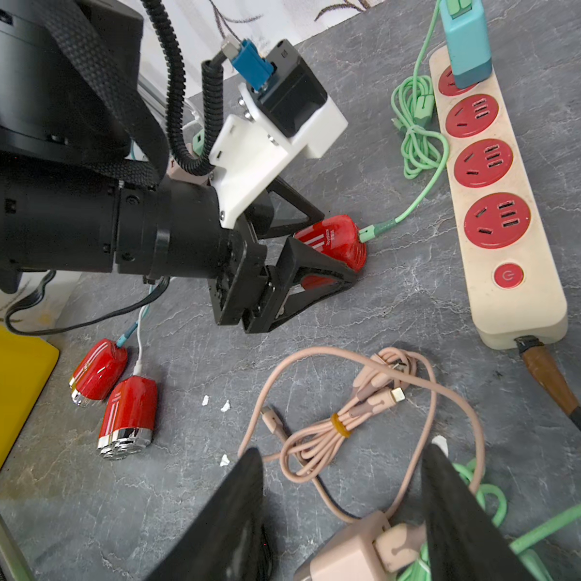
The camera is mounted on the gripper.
(1) In the end effector's frame, what is the left/right and up/down move toward the beige power strip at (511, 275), in cm?
Solution: Right 9.7 centimeters, up 0.9 centimeters.
(2) how far ahead of the gripper tips is the beige power strip along its axis
Report lengths in cm.
Solution: ~10.4 centimeters.
